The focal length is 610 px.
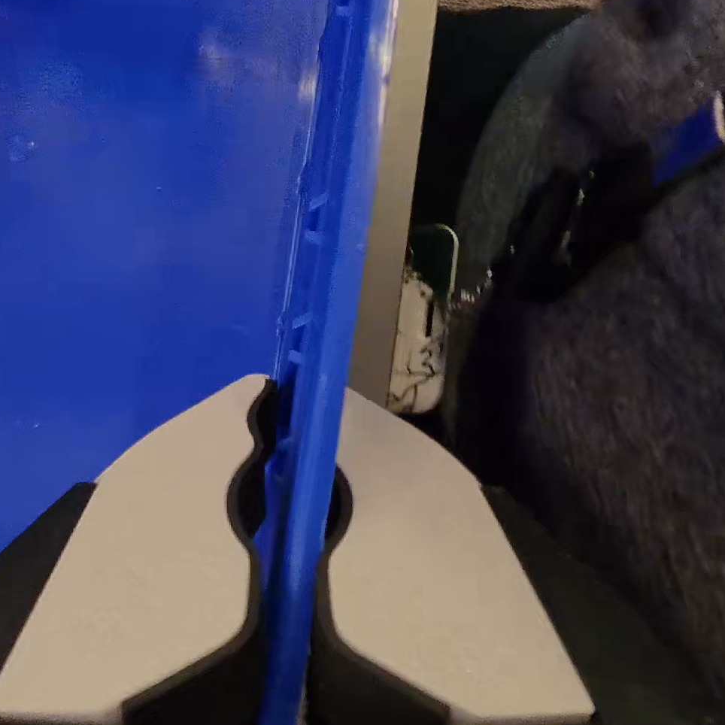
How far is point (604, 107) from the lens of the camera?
0.595 feet

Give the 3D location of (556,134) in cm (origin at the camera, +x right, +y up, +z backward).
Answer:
(5.9, 7.0, -21.3)

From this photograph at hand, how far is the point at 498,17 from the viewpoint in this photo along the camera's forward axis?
0.330m

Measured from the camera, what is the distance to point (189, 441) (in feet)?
0.327

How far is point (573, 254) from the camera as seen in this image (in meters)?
0.170

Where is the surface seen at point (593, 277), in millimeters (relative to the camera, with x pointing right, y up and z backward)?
(57, 19, -167)

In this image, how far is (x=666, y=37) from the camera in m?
0.168

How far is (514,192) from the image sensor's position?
0.753 ft

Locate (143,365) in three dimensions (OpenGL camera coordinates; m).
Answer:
(-0.069, -0.002, -0.181)

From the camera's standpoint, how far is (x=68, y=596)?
0.068m

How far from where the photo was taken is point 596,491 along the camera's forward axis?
0.154 meters

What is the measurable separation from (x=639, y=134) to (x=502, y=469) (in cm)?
9.3

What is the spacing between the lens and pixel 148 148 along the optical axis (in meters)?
0.197
